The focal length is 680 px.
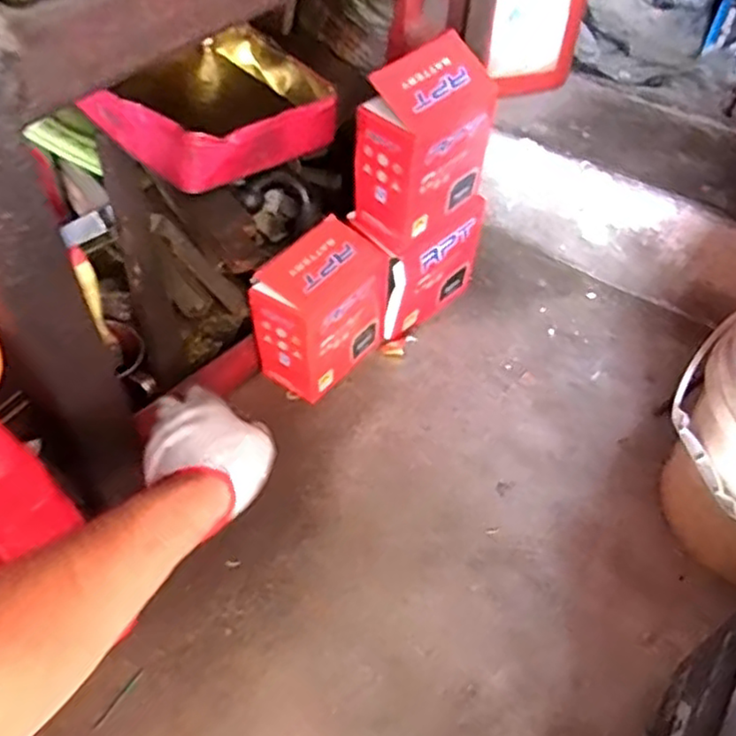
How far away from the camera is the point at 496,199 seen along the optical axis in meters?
0.93

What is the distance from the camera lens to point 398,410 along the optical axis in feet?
2.51

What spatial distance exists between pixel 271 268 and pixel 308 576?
0.30 metres

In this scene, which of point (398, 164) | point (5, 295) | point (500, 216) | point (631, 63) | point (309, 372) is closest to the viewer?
point (5, 295)

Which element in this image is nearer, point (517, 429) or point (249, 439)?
point (249, 439)

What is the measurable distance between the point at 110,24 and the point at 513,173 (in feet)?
2.04

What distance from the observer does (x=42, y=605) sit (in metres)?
0.31

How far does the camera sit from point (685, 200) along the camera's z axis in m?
0.79

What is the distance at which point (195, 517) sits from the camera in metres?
0.43

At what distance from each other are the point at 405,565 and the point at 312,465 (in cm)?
14.2

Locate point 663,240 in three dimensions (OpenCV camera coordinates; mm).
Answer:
(363, -157, 838)

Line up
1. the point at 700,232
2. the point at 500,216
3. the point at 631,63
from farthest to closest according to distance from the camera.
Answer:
the point at 631,63 → the point at 500,216 → the point at 700,232

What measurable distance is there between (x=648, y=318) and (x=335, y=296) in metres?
0.44

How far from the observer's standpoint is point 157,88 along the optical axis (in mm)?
921

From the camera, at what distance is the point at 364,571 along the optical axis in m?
0.64

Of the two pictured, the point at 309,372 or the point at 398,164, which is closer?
the point at 398,164

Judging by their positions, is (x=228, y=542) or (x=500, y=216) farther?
(x=500, y=216)

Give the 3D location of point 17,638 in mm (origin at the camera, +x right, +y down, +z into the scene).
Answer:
(-151, 117, 294)

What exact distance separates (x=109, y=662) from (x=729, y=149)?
89.2cm

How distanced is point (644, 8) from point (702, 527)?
41.96 inches

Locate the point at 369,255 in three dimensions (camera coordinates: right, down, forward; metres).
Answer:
(0.001, -0.120, 0.725)

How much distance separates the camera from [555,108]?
890mm

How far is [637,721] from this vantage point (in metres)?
0.56
